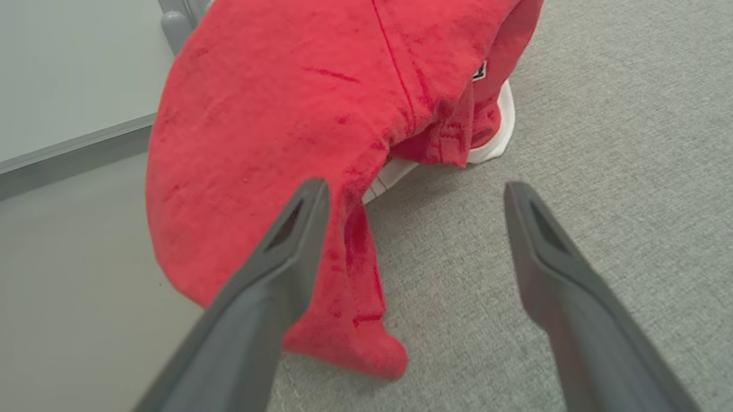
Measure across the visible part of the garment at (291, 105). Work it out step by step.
True size ≈ 12.8 cm
Opposite edges: (173, 63), (461, 166)
Size in the image = √((461 - 173)² + (166 - 63)²) = 306 px
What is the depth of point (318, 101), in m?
0.143
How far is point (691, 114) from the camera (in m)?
0.220
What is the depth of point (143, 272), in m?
0.609
